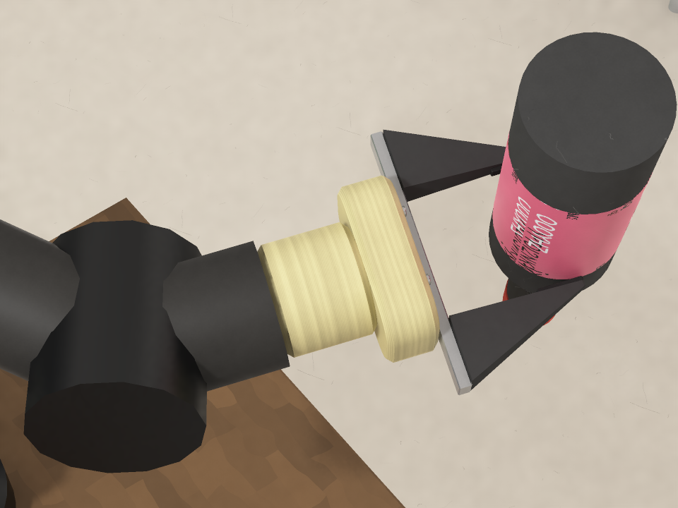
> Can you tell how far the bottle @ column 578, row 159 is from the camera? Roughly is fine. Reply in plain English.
About 510 mm.
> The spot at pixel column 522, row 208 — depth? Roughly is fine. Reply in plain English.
Roughly 566 mm from the viewpoint.
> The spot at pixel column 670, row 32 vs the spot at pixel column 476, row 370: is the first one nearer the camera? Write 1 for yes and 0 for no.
0
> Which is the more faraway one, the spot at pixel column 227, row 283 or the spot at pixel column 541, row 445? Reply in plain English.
The spot at pixel column 541, row 445 is further away.
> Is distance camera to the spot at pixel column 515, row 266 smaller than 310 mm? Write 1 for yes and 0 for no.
0
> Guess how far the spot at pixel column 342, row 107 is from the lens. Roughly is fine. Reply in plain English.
2260 mm from the camera.
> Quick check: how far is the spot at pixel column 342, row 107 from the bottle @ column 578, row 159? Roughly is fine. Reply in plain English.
That's roughly 1764 mm.
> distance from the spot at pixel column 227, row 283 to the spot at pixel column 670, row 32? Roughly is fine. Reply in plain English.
Roughly 1924 mm in a straight line.
